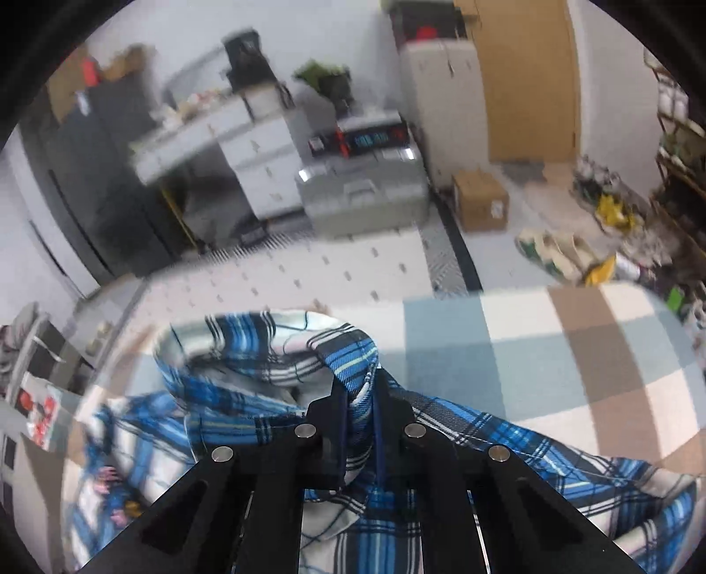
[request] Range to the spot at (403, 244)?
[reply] 99.2cm
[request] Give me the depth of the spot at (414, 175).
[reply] 87.7cm
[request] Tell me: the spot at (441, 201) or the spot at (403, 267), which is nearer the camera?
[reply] the spot at (403, 267)
